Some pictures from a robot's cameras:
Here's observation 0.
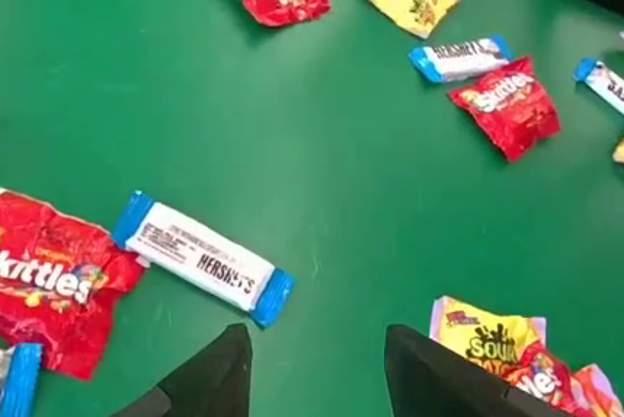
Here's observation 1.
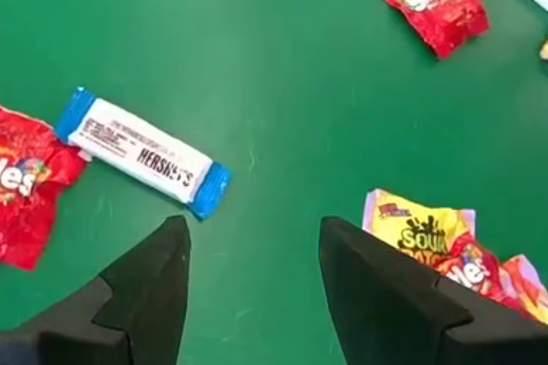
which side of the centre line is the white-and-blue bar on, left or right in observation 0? Left.
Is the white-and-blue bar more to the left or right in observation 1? Left.
